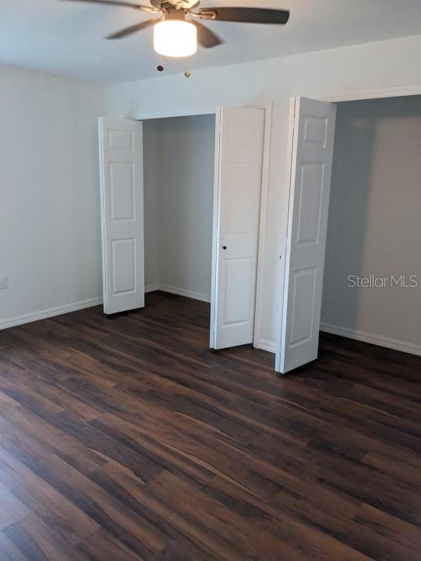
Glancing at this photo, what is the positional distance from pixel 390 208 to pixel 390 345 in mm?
1317

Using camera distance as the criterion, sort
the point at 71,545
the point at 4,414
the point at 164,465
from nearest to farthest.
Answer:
the point at 71,545, the point at 164,465, the point at 4,414

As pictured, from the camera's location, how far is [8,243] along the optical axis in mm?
4559

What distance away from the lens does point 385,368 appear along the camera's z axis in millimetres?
3910

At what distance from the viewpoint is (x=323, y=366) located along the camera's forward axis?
3914 millimetres

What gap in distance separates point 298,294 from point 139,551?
2281 millimetres

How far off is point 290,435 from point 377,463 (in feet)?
1.74

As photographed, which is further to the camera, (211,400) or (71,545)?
(211,400)

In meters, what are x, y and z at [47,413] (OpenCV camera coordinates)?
(-1.10, 0.90, 3.06)

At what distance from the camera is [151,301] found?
5.76m

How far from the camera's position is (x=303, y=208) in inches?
139

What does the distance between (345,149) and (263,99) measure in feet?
3.46

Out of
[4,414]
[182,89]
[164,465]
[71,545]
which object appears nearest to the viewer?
[71,545]

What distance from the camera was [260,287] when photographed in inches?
163

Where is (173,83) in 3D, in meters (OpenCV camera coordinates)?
(-0.37, -1.97, 4.50)

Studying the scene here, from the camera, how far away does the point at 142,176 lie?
201 inches

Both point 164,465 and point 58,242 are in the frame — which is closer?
point 164,465

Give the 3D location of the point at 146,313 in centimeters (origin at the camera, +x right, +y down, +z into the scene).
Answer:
(-74, 38, 523)

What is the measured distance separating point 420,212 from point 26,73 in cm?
398

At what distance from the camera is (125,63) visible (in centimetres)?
403

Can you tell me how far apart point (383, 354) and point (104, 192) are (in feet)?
10.7

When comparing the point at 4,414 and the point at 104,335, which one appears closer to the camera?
the point at 4,414

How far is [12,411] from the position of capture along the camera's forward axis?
3.06m
